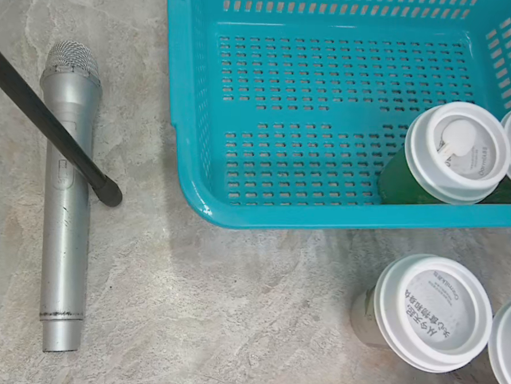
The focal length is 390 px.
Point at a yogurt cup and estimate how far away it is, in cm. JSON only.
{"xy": [425, 311], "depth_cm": 25.5}
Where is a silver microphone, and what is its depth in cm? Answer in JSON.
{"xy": [69, 79], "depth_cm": 30.3}
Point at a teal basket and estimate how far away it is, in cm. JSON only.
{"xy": [363, 2], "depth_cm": 36.6}
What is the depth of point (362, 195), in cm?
34.0
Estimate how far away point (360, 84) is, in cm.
37.0
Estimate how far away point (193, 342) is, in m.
0.299
